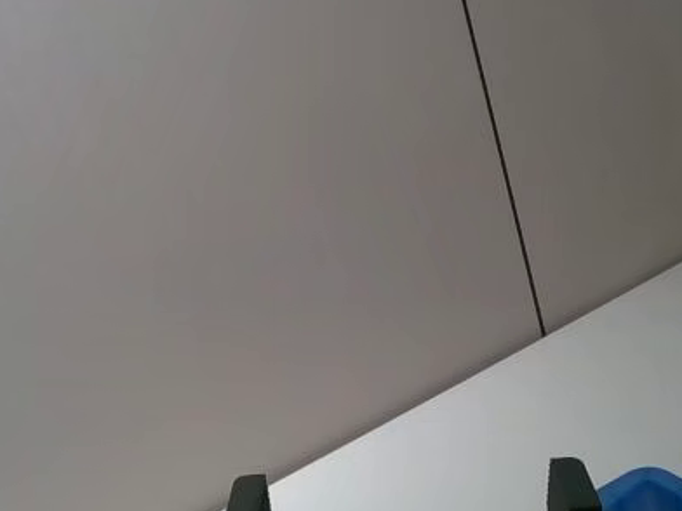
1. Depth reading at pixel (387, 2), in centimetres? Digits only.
53
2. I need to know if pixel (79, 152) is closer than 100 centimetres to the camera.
Yes.
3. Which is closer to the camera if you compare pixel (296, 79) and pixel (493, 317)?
pixel (296, 79)
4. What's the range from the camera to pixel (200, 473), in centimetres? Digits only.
52
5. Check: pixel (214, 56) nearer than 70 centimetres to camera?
Yes.
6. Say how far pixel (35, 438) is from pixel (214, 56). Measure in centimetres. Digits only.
29
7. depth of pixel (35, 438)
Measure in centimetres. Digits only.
47
